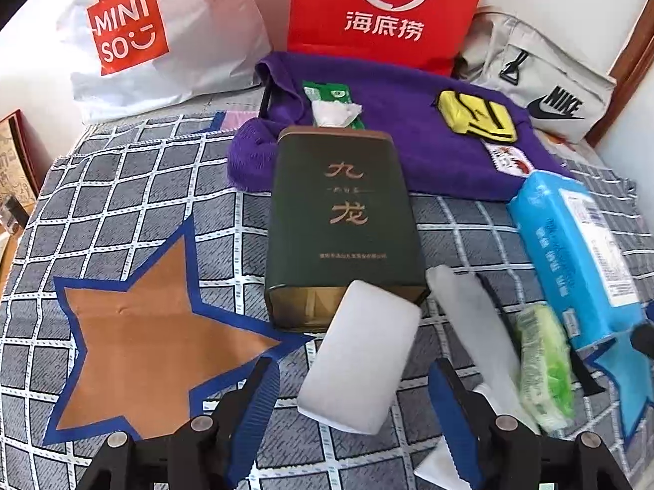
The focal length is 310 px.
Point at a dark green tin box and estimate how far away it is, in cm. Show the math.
Pixel: (344, 223)
Opposite edges: (267, 227), (418, 232)
Span in the image = sqrt((418 - 267)**2 + (232 - 227)**2) = 151 px
True span ~ 7.7 cm
Depth = focal length * true span / span in the image = 310 * 7.7 / 151 = 15.8 cm
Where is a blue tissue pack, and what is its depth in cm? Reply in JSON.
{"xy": [578, 252], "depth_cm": 19.1}
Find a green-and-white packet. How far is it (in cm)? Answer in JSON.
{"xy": [546, 363], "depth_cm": 14.7}
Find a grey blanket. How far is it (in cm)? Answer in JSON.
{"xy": [125, 199], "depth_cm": 20.0}
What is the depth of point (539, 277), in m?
0.238
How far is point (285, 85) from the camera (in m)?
0.271
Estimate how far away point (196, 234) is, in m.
0.199
